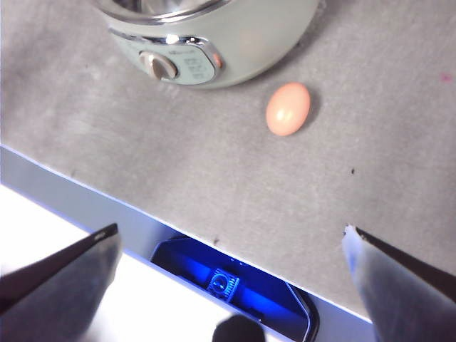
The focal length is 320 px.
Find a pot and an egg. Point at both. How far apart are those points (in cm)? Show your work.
Pot: at (228, 36), depth ≈ 29.1 cm
Egg: at (287, 110), depth ≈ 32.9 cm
Difference across the image ≈ 8.4 cm
Depth difference = 32.9 - 29.1 = 3.8 cm
Straight-line distance = √(difference across the image² + depth difference²) = √(8.4² + 3.8²) = 9.2 cm
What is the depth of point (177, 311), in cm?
34.9
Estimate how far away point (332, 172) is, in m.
0.338
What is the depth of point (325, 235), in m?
0.325
